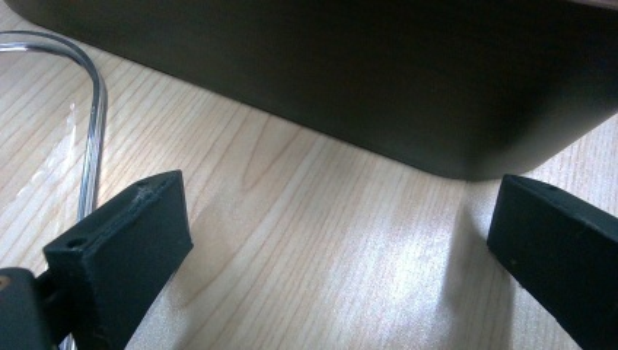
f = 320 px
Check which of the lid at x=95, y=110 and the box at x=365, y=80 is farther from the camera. the lid
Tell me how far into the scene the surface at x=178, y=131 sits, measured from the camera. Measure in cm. I'd estimate 11.1 cm.
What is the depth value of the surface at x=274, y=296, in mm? Looks like 89 mm.
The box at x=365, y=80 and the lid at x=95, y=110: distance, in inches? My estimate is 3.9 in.
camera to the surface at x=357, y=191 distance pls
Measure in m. I'd say 0.102 m.
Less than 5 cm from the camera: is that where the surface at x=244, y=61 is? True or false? False
